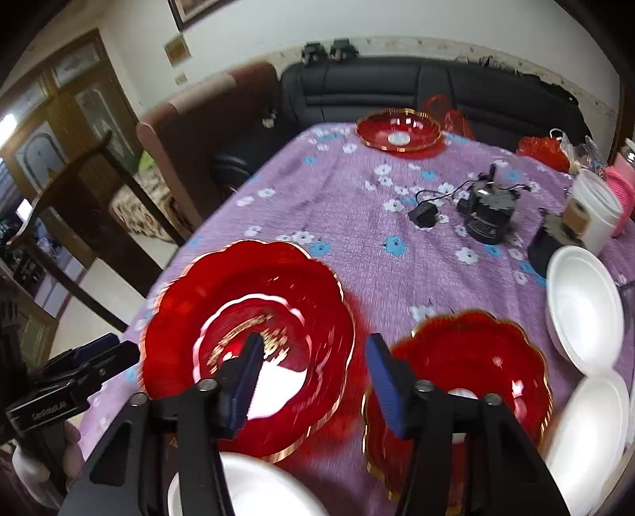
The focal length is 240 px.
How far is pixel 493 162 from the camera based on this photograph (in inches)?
11.83

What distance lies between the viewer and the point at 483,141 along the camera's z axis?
81.3 centimetres

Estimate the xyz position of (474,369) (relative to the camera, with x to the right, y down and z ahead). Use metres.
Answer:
(0.134, 0.079, 0.160)

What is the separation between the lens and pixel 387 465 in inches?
4.97

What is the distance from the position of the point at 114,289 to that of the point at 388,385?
2.308m

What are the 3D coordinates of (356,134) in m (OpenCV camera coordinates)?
(0.085, -0.272, 0.416)

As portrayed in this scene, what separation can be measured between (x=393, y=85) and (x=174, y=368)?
1.333m

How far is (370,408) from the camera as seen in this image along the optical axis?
0.151 meters

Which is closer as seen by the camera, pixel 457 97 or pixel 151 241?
pixel 457 97

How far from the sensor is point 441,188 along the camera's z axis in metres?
0.291

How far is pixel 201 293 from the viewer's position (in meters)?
0.242

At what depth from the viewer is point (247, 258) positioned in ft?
0.796

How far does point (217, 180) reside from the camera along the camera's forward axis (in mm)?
1194

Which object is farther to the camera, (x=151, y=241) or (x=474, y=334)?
(x=151, y=241)

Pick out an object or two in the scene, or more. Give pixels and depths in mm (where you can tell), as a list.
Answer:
- large red scalloped plate (246, 337)
- smaller red bowl (468, 381): 158 mm
- black sofa (417, 91): 850 mm
- white plate (246, 488)

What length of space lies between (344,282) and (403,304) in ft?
0.205

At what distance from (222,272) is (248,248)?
39 mm

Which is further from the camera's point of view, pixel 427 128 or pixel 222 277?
pixel 427 128
